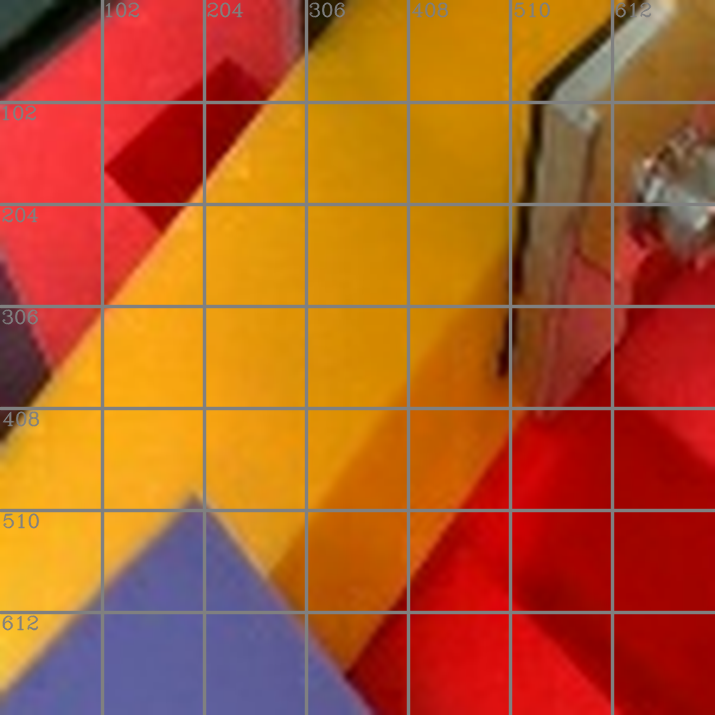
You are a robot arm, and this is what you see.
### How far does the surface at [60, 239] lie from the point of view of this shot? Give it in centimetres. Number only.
20.1

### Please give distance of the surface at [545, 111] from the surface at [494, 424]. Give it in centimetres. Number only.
3.9

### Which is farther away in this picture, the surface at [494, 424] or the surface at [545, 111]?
surface at [494, 424]

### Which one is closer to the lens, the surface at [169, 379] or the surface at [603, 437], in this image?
surface at [169, 379]

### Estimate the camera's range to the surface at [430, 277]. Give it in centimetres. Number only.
12.2

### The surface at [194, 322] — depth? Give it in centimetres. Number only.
12.7

